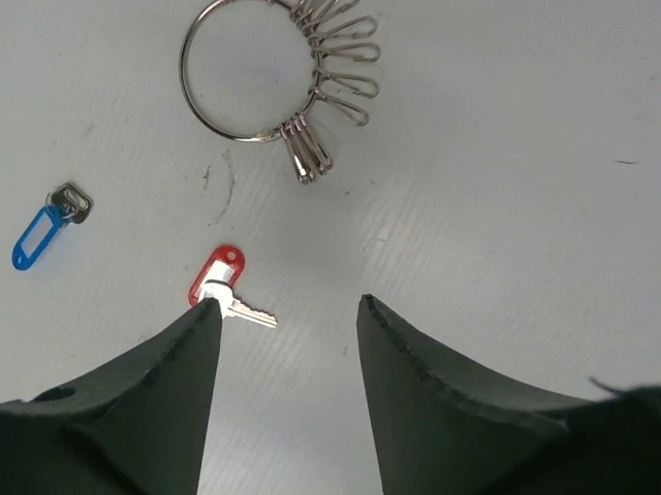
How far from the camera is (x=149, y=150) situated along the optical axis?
0.265m

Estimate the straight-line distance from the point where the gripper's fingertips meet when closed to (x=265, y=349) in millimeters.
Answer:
153

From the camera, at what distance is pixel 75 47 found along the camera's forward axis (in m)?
0.253

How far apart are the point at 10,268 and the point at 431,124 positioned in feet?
0.934

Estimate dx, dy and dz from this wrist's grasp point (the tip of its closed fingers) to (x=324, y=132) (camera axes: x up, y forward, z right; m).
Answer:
(0.087, 0.117, 0.010)

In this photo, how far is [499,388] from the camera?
0.077 m

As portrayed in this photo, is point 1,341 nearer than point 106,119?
No

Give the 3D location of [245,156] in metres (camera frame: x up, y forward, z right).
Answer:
(0.055, 0.267, -0.052)

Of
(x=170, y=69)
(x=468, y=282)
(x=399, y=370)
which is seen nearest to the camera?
(x=399, y=370)

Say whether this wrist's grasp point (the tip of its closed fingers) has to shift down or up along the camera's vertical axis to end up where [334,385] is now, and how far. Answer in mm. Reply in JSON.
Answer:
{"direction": "down", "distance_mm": 73}

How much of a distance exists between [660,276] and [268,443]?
0.271 meters

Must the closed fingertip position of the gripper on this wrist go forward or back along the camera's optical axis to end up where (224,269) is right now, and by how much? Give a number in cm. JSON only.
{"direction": "forward", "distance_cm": 13.0}

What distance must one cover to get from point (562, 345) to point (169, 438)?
0.276m

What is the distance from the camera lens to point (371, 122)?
0.869 feet

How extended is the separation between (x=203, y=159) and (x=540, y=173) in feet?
0.659

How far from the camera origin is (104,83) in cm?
25.7

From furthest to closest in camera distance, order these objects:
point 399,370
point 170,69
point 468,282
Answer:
point 468,282 → point 170,69 → point 399,370

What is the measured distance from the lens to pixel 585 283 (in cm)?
28.6

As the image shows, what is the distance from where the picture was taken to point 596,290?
0.941ft

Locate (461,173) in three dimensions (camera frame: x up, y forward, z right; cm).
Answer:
(4.4, 27.2, 7.7)

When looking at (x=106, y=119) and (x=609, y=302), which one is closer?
(x=106, y=119)

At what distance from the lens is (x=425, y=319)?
0.288 meters

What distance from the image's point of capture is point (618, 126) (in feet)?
0.882

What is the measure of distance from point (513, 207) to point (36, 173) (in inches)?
11.67

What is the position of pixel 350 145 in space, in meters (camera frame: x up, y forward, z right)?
(0.060, 0.267, 0.011)
